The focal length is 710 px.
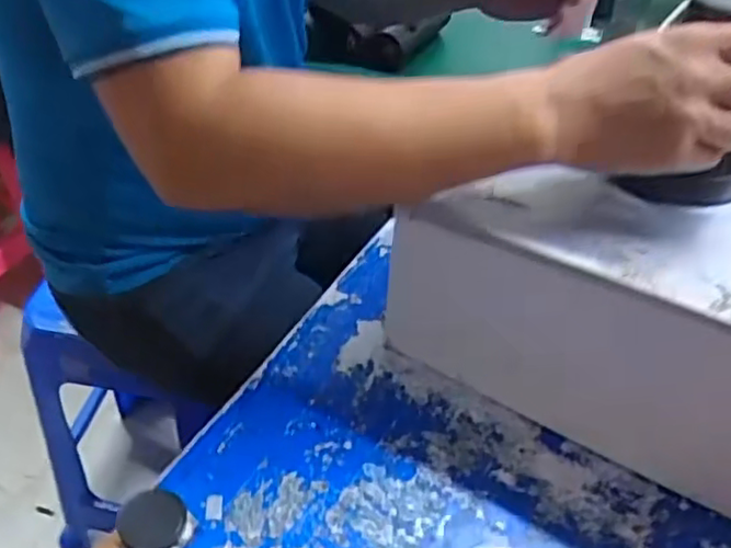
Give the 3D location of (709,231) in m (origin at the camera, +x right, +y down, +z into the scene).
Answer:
(0.224, -0.025, 0.525)

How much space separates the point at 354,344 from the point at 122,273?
26.8cm

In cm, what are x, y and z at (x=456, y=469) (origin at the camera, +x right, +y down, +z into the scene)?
(6.6, 15.1, 55.1)

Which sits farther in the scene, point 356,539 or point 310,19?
point 310,19

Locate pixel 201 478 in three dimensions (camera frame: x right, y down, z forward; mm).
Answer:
(-127, 158, 521)

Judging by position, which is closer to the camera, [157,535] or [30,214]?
[157,535]

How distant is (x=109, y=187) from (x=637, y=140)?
44.0cm

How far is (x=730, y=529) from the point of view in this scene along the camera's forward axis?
0.530m

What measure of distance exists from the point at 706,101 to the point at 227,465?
15.70 inches

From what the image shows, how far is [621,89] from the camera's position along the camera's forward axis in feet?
1.522

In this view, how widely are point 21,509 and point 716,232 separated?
1216 mm

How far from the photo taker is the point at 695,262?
1.630ft

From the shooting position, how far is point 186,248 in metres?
0.738

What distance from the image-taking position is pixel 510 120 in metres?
0.478

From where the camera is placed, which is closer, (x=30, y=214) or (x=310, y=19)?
(x=30, y=214)

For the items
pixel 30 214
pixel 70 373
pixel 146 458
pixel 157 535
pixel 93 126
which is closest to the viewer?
pixel 157 535

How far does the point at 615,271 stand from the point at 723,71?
127 mm

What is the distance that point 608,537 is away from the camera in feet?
1.696

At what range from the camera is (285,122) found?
1.521 ft

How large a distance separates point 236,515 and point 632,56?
39.7 centimetres

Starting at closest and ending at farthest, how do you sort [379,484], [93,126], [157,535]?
[157,535]
[379,484]
[93,126]

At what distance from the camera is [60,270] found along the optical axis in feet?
2.421

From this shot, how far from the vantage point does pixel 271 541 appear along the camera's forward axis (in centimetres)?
49.0
